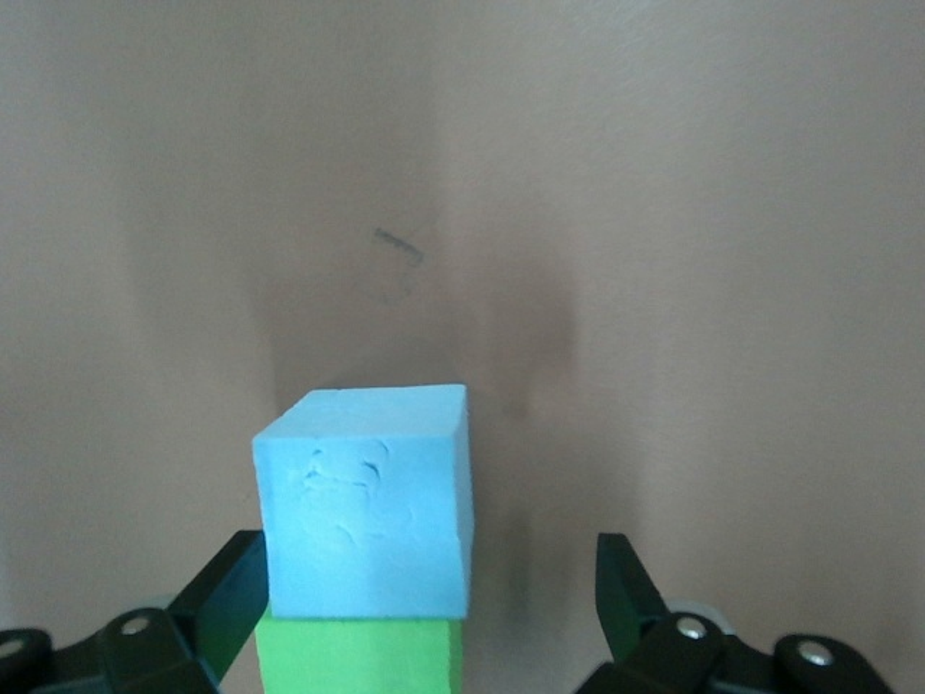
Prompt: So if I just push forward from here, do I pass within 0.02 m of the blue block located at <364, 483>?
Response: no

Prompt: To grab the green block located at <312, 657>, do I steer left or right? Reply in plain English.
Response: Hmm, left.

